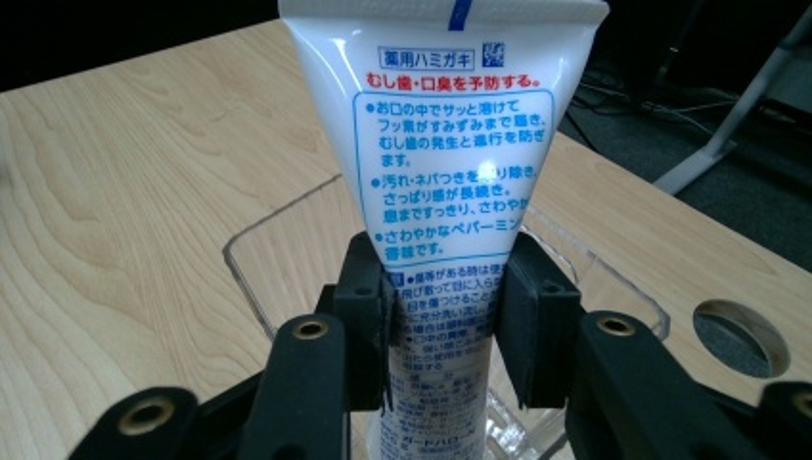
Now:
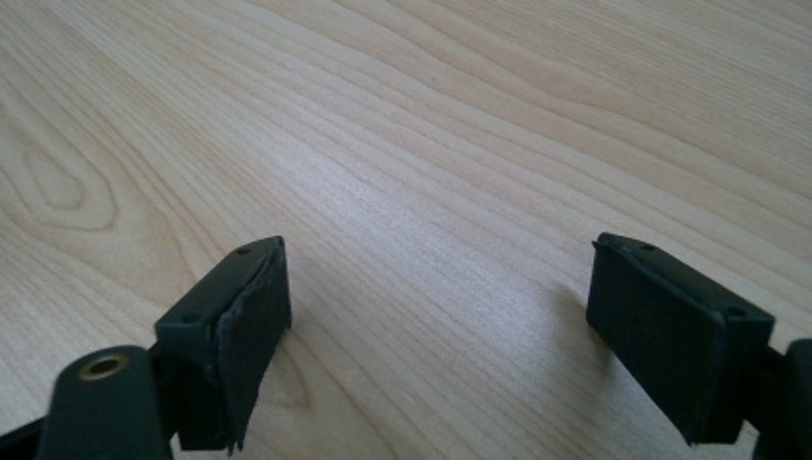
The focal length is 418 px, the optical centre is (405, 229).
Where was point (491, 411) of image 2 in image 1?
out of view
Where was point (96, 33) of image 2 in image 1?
out of view
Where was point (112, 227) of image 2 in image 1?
out of view
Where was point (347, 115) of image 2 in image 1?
out of view
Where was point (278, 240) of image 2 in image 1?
on the gripper
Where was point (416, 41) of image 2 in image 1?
out of view
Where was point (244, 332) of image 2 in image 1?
on the gripper
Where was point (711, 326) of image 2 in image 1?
on the gripper
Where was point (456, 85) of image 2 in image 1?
out of view
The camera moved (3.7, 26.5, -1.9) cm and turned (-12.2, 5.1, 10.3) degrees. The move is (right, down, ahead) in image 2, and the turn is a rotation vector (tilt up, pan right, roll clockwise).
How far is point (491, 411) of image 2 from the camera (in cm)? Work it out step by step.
Match in image 1: out of view, so can't triangulate
Estimated depth ≈ 9.8 cm
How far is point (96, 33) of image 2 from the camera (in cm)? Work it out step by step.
Match in image 1: out of view, so can't triangulate
Estimated depth ≈ 16.0 cm
